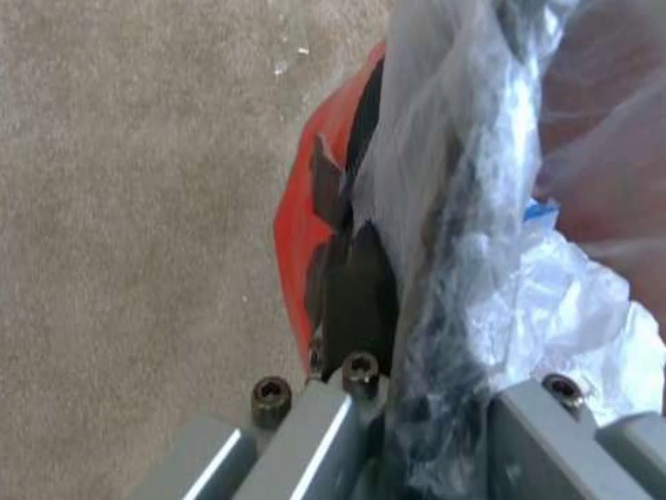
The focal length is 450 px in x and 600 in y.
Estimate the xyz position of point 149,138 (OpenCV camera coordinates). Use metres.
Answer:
(-0.185, -0.084, 0.455)

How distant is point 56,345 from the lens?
40.4cm

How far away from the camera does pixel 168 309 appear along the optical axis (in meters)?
0.44

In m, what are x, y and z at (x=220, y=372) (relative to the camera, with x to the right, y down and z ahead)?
(-0.114, 0.093, 0.454)

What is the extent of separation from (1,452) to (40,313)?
9.1cm

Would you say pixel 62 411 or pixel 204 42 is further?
pixel 204 42

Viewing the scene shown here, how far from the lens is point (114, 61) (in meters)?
0.45

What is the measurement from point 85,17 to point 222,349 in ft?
0.92

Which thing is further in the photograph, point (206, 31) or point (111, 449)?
point (206, 31)

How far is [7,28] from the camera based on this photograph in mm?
418

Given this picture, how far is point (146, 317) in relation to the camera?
434mm

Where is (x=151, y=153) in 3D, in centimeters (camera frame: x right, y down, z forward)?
(-18.3, -7.3, 45.4)

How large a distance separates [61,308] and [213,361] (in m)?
0.14

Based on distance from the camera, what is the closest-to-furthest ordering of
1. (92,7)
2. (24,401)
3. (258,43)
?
(24,401) → (92,7) → (258,43)

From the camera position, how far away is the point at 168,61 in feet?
1.55

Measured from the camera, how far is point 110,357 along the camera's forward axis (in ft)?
1.37

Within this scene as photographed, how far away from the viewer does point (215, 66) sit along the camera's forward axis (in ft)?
1.61

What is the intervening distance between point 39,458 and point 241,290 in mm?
206

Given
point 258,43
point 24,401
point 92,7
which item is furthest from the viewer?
point 258,43

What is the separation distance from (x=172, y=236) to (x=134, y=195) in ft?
0.15

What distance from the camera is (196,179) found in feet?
1.53

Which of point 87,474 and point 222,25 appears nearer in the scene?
point 87,474

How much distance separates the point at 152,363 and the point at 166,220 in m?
0.11
